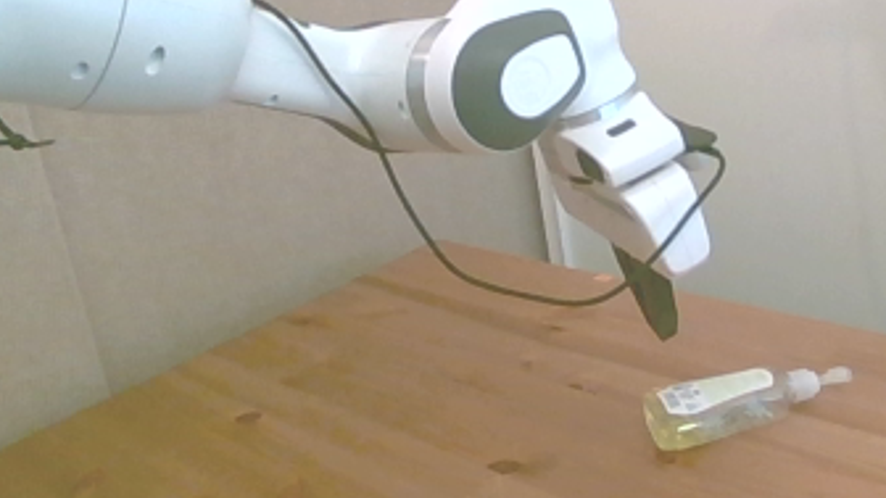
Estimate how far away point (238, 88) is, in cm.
64.7
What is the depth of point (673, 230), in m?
0.726
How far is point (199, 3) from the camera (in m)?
0.513
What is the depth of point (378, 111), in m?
0.718
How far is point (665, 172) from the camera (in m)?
0.732
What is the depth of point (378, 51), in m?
0.722
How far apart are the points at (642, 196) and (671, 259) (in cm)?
4.9
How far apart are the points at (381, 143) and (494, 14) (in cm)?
13.8
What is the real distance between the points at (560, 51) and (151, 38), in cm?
27.0
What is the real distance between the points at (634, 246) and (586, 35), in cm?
16.3
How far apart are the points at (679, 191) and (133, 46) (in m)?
0.371
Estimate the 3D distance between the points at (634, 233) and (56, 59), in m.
0.411
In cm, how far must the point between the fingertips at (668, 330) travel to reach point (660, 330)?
1.6
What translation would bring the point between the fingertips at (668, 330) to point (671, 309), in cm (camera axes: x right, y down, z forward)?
0.1, -2.0, -1.6
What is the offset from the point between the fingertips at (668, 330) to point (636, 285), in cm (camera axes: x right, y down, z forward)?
-2.7, -3.9, -1.8
